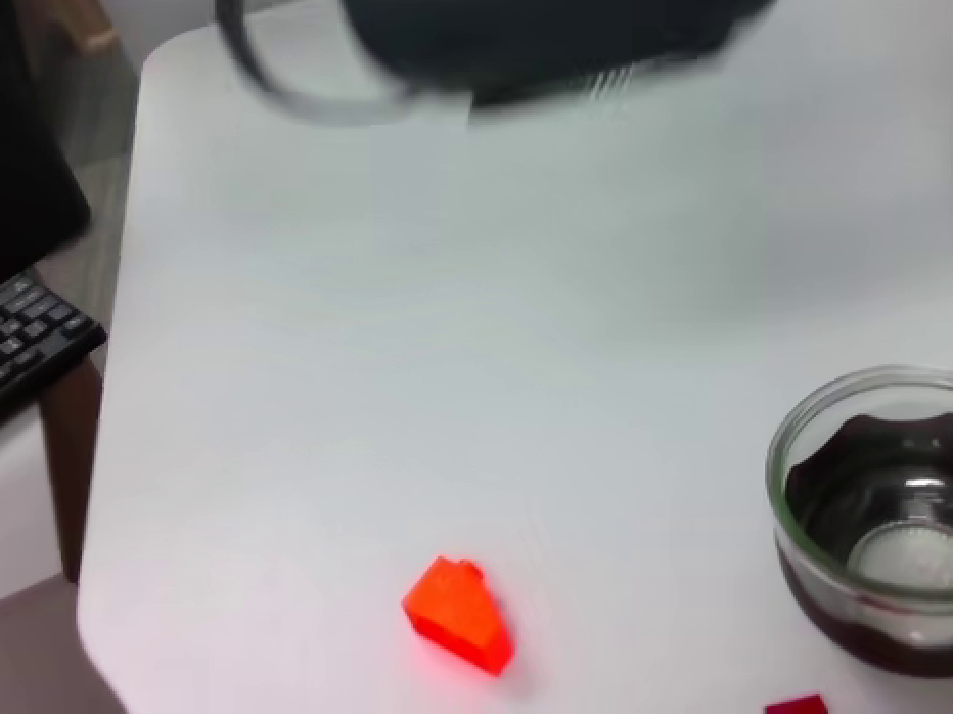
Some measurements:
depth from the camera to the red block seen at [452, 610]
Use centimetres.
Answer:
34.9 centimetres
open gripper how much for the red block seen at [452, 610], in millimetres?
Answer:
20 millimetres
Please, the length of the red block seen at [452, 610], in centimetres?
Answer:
3.2 centimetres
